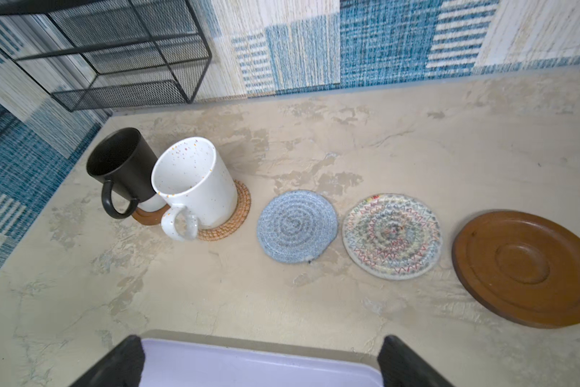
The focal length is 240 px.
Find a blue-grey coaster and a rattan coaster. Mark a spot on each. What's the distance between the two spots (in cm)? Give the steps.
Blue-grey coaster: at (298, 220), depth: about 33.1 cm
Rattan coaster: at (226, 229), depth: about 36.1 cm
Gap across the image: about 10.3 cm
Depth gap = 36.1 - 33.1 = 3.0 cm
Distance = sqrt(gap across the image^2 + depth gap^2) = sqrt(10.3^2 + 3.0^2) = 10.7 cm
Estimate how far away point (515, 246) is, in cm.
24.8
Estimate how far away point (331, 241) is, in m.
0.311
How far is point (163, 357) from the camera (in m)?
0.292
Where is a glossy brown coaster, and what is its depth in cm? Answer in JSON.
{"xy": [527, 267], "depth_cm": 23.7}
